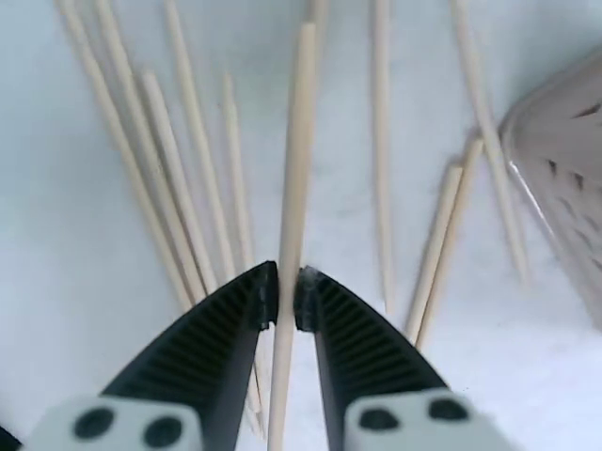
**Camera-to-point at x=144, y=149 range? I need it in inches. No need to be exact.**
7 inches.

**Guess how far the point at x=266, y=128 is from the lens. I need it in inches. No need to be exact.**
7 inches.

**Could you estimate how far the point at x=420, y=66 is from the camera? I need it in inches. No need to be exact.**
7 inches.

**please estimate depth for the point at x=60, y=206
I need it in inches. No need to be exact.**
8 inches.

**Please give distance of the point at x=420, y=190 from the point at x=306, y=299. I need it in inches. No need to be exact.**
4 inches.

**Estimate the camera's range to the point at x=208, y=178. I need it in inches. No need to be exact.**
7 inches.

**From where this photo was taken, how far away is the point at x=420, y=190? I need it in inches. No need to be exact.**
8 inches.

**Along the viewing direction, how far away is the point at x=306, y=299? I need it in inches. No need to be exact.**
5 inches.

